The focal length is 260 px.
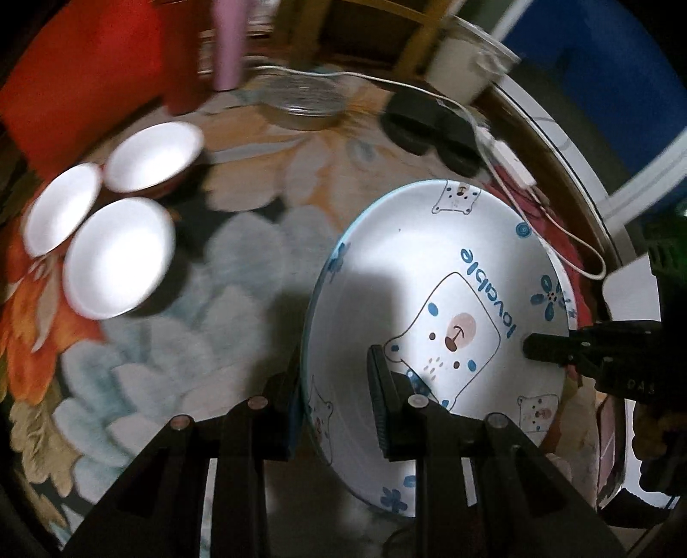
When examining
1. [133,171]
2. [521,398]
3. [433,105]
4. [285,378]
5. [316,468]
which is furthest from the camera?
[433,105]

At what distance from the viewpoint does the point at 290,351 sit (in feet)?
0.726

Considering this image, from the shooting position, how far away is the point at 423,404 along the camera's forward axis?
0.256 feet

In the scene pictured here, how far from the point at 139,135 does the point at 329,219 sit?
10.05 inches

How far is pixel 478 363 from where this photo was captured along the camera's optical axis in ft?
0.514

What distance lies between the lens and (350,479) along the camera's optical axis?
92 millimetres

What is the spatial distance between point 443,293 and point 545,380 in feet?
0.332

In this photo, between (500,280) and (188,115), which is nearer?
(500,280)

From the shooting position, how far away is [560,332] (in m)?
0.138

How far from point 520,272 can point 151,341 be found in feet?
0.984

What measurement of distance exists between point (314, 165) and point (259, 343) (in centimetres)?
22.4

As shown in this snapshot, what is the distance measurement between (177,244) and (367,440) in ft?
0.774

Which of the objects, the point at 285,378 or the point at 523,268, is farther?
the point at 523,268

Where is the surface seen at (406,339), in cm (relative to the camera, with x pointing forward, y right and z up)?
(14.3, 3.6, -3.0)

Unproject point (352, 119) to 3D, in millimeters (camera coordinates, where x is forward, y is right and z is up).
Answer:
(373, 16, 274)

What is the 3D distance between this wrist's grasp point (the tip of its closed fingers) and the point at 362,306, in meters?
0.027

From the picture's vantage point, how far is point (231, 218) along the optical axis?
24.9cm

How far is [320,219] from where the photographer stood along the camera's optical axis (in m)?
0.279

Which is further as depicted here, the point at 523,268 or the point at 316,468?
the point at 316,468

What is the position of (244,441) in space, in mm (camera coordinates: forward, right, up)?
(61, -27, -43)

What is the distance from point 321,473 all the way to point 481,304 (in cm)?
18.8

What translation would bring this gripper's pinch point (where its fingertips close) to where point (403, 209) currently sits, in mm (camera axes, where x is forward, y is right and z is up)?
(6, 33, 76)

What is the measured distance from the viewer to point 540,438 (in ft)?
0.365

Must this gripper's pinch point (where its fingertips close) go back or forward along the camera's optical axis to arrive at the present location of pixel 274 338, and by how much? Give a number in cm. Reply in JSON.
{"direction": "forward", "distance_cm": 9.1}

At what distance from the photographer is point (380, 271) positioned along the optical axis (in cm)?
14.1

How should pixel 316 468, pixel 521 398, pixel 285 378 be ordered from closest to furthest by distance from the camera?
pixel 285 378, pixel 521 398, pixel 316 468

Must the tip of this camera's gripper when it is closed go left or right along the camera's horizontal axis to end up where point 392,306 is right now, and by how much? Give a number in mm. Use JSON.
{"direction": "right", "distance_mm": 27}
